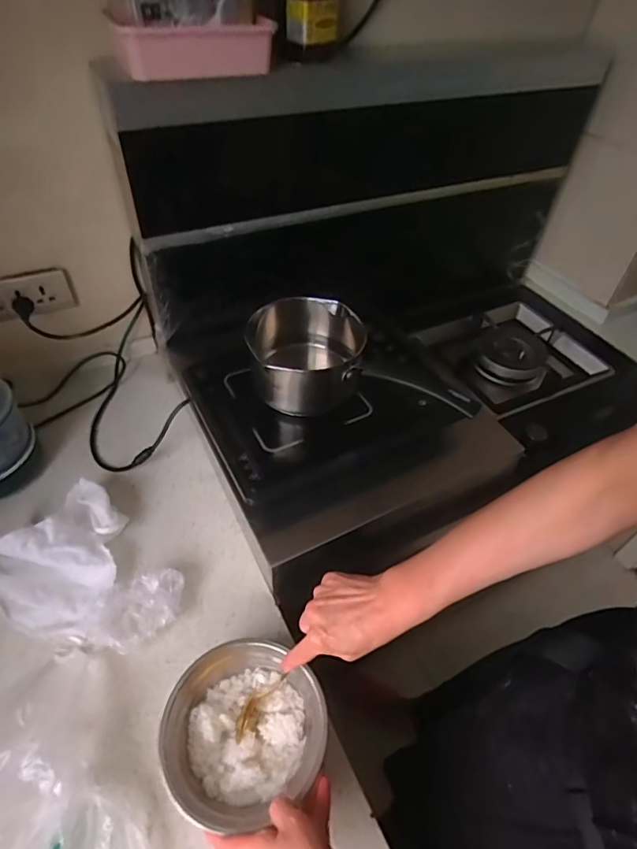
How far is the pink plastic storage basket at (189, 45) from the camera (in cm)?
59.6
